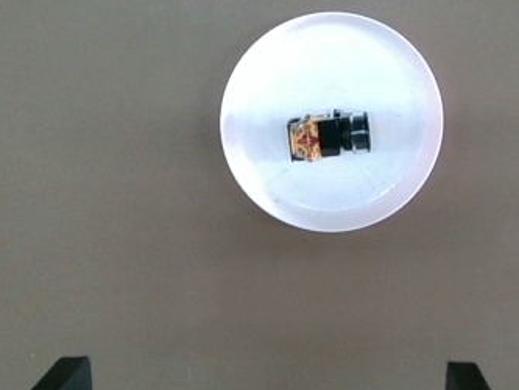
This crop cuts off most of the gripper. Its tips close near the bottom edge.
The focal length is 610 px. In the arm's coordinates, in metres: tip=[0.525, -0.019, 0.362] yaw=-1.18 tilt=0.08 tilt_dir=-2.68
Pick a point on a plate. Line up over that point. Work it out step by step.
Plate: pixel (326, 61)
Going straight down, the gripper lands at: (294, 148)
Error right in the image ≈ 0.028 m
Error up in the image ≈ 0.068 m
Image right, in the arm's axes = (cos(yaw), sin(yaw)) = (cos(-1.18), sin(-1.18)) = (0.381, -0.925)
Image up, in the arm's axes = (-sin(yaw), cos(yaw)) = (0.925, 0.381)
Move = error right * image right + error up * image up = 0.028 * (0.381, -0.925) + 0.068 * (0.925, 0.381) = (0.074, 0.000) m
Target = tip + move = (0.525, -0.019) + (0.074, 0.000) = (0.599, -0.019) m
Length of the move = sqrt(0.074^2 + 0.000^2) = 0.074 m
Lined up already (within 0.02 m)? 0.074 >= 0.02, so no
